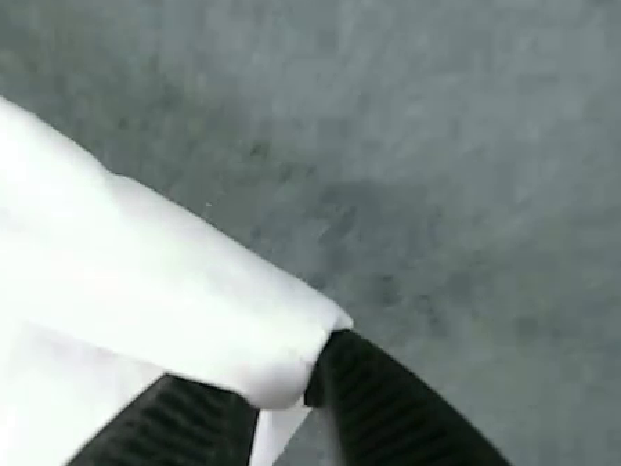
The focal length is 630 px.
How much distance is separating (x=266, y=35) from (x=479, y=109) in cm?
8.1

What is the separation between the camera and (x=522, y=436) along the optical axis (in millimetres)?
236

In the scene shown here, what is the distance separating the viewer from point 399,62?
22.4 centimetres

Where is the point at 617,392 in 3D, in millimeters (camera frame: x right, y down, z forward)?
(119, 61, 239)

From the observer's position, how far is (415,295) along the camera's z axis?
22.9 centimetres

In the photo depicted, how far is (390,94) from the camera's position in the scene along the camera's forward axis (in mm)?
224

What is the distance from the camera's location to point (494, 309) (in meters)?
0.232

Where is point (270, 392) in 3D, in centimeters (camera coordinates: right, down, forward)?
(-0.8, 3.0, 11.8)

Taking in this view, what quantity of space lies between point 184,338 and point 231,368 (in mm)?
10

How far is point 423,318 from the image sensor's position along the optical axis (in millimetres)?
229

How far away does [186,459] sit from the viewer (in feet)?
0.302

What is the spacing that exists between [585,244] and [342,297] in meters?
0.094

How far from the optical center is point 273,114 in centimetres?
22.2

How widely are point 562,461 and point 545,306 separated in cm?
6.1
